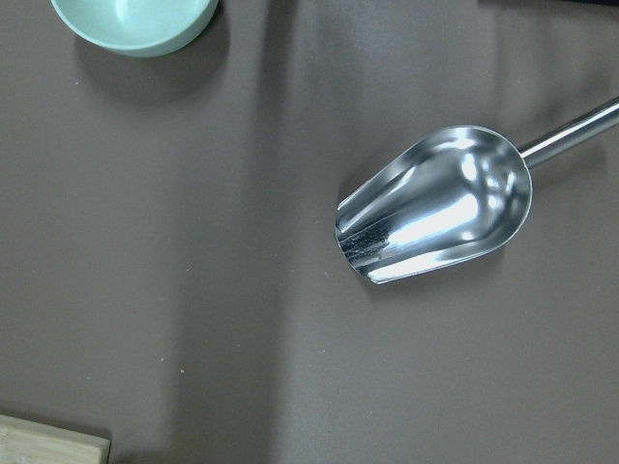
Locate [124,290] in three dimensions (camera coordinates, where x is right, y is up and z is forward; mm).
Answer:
(-156, -50, 375)

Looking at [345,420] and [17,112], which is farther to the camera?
[17,112]

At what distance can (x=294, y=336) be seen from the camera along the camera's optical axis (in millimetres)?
367

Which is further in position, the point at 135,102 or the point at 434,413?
the point at 135,102

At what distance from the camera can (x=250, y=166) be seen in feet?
1.231

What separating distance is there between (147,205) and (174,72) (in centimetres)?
11.6

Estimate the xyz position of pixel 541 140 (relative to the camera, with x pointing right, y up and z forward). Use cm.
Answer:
(16.8, 6.6, 32.7)

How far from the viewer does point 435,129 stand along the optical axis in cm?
37.0

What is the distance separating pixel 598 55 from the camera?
367 mm

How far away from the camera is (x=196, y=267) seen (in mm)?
373

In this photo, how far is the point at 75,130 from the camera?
0.383 meters

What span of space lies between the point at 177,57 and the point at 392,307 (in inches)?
10.97

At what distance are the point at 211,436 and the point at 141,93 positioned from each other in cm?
29.4

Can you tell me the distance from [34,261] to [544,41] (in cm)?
46.6

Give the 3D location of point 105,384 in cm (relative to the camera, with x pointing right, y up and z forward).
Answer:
(-17.0, -12.8, 37.1)

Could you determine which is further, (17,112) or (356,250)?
(17,112)

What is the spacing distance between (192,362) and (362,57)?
11.46 inches

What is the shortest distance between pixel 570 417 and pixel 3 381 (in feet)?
1.529

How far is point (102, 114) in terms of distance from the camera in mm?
383

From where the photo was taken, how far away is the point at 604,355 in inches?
13.96

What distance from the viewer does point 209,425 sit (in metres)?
0.366
